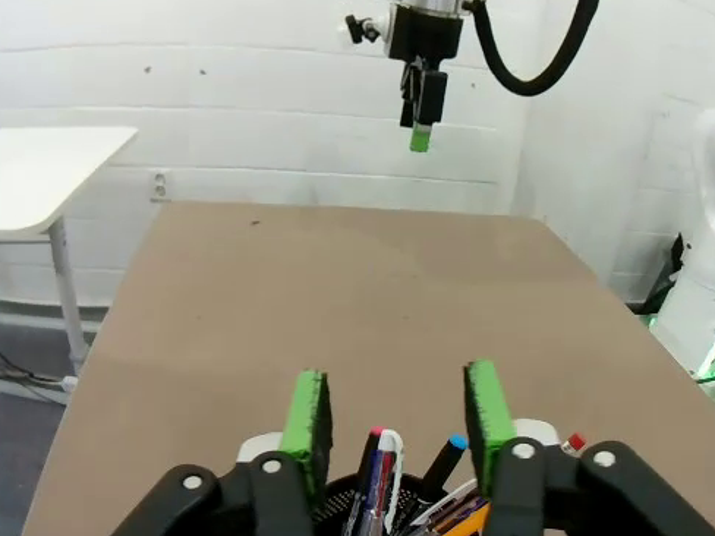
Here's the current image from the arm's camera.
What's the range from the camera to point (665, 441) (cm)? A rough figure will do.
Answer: ~39 centimeters
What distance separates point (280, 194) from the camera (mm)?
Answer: ~1745 millimeters
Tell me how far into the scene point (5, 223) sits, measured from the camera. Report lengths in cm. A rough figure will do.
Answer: ~63 centimeters
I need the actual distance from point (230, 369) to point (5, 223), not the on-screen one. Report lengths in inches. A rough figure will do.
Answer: ~18 inches
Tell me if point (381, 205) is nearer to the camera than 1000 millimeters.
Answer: no
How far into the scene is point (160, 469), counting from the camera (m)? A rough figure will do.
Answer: ~0.34 meters
